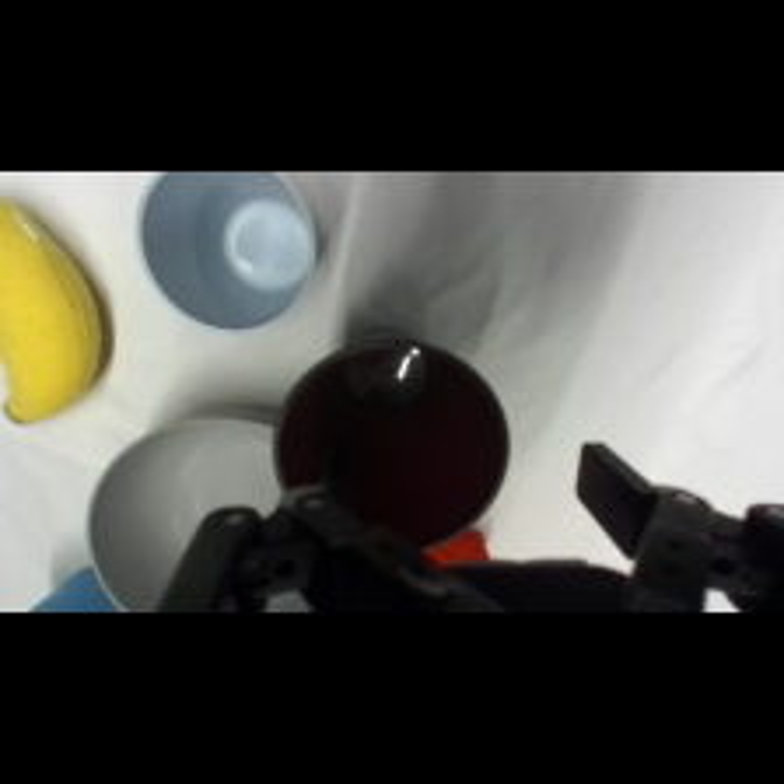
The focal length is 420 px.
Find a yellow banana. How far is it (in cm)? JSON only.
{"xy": [50, 323], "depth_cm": 23.7}
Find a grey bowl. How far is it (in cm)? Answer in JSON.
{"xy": [225, 250], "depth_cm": 25.7}
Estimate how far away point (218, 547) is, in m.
0.092
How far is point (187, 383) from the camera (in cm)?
29.0
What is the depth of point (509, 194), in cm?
25.4
